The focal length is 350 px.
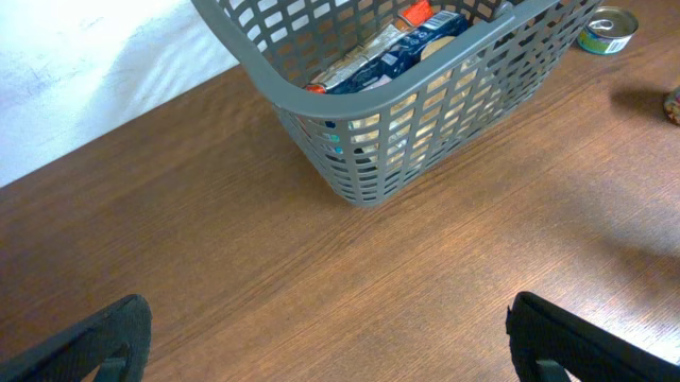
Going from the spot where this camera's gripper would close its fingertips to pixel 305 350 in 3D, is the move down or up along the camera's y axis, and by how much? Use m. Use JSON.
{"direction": "down", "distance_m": 0.158}

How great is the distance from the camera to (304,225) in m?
0.486

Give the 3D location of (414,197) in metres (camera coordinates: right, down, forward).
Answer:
(0.104, 0.009, 0.486)

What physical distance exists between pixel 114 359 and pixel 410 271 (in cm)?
39.5

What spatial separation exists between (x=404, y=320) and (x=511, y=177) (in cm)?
25.0

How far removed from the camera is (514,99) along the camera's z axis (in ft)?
1.491

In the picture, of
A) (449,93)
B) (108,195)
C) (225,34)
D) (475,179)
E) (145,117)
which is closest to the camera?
(225,34)

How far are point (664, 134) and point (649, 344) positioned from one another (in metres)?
0.301

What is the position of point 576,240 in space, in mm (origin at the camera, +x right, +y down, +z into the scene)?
(300, 62, 436)

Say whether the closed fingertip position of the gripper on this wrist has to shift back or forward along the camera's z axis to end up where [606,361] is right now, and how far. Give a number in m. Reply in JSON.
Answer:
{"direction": "back", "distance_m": 0.034}

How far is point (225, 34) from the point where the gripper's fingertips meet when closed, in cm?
24.2

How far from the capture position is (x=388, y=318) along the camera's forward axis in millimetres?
419

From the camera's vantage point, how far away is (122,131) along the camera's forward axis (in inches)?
23.86

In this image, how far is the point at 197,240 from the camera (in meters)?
0.494

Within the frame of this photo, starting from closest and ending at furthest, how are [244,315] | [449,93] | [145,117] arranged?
1. [449,93]
2. [244,315]
3. [145,117]

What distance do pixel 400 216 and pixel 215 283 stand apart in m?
0.266

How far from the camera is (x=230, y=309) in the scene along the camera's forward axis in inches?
17.50

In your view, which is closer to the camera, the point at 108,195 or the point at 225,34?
the point at 225,34

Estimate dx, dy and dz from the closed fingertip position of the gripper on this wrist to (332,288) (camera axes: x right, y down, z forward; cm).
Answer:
(-1.0, 9.0, 34.8)

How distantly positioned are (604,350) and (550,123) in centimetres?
54.4

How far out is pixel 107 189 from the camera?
21.72 inches

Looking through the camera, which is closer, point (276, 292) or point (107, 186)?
point (276, 292)

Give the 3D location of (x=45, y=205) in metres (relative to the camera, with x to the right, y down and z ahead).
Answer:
(-0.478, 0.022, 0.551)

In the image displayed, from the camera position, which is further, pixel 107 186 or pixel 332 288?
pixel 107 186

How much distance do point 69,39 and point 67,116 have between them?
0.132 meters

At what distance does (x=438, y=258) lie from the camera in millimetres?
445

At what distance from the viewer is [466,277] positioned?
43.1 centimetres
